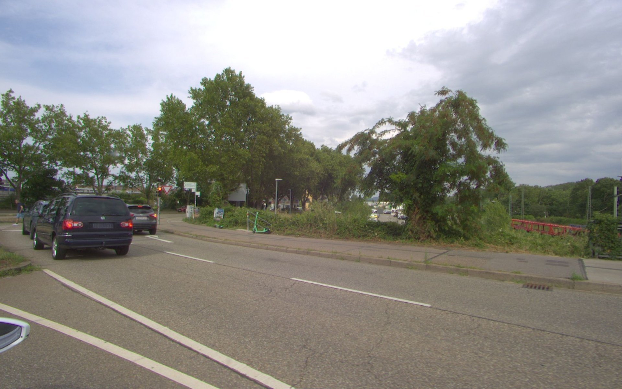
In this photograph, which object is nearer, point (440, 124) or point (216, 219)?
point (440, 124)

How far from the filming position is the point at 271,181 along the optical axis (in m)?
57.9

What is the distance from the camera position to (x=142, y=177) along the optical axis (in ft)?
207

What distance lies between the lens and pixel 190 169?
41.4 m

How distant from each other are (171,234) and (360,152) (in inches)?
457

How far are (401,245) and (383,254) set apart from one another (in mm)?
2547

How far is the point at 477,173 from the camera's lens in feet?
36.5

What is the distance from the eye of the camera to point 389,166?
13517mm

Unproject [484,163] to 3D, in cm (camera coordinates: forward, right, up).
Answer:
(1065, 579, 118)

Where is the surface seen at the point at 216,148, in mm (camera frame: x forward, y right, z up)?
(44342, -13225, 6981)

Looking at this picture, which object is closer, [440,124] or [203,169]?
[440,124]

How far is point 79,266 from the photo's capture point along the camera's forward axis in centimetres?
743

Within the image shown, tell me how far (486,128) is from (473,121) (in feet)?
1.45

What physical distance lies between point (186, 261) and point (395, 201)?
27.5 feet

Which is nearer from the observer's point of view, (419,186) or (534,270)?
(534,270)

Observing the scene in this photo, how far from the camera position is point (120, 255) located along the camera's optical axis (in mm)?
9275

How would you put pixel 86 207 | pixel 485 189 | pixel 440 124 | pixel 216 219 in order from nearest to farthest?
pixel 86 207 → pixel 440 124 → pixel 485 189 → pixel 216 219

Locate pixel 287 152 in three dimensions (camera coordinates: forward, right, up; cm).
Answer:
(5241, -396, 758)

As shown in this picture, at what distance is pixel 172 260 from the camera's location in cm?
875

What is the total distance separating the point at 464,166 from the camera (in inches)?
443

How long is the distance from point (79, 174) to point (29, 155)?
12.9 m

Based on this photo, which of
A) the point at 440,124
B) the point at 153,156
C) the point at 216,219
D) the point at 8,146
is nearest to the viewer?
the point at 440,124

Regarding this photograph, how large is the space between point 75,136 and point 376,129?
1868 inches
